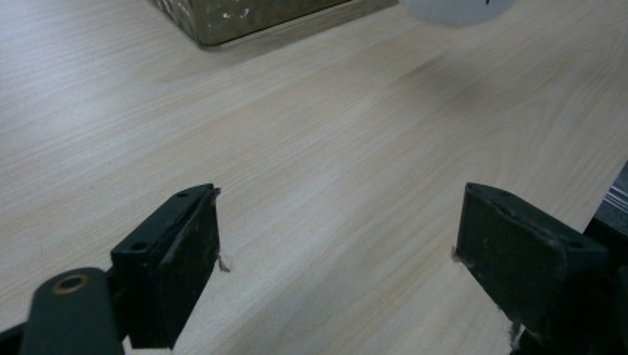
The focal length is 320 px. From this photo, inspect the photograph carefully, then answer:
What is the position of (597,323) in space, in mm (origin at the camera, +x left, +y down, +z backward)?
(-54, 28, -61)

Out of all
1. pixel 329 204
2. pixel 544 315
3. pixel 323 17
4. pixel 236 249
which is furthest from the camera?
pixel 323 17

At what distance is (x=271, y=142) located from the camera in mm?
191

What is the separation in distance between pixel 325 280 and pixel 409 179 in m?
0.078

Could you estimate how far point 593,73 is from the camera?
27.6cm

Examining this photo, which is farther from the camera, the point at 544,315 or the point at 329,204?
the point at 329,204

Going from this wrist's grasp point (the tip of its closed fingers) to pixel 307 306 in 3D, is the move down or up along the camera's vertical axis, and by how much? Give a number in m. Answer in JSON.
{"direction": "down", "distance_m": 0.048}

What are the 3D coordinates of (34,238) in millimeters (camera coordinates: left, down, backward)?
(124, 27, -141)

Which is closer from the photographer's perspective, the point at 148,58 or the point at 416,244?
the point at 416,244

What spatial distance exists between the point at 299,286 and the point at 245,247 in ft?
0.102

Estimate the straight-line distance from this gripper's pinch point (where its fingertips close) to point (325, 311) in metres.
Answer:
0.054

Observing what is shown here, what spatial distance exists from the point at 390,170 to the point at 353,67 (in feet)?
0.331

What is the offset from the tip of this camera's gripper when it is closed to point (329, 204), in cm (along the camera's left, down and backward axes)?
(0.2, 0.7, -5.5)

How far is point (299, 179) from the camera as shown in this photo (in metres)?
0.177

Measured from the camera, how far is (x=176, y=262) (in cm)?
7.1

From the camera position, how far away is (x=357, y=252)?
154 mm

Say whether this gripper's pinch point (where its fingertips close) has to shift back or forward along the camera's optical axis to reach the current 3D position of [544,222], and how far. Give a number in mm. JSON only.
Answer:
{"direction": "back", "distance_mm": 41}

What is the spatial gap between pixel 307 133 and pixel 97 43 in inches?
6.79

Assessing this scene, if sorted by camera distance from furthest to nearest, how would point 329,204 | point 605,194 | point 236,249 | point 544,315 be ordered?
point 605,194 > point 329,204 > point 236,249 > point 544,315

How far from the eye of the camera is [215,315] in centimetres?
13.0

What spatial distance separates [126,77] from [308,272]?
6.99 inches

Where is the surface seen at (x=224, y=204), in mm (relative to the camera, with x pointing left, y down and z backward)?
(45, 14, -162)

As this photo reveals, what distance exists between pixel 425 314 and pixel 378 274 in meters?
0.026

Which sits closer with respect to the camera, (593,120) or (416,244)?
(416,244)

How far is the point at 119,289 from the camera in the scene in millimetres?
64

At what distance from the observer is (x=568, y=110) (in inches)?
9.45

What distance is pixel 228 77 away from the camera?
223 mm
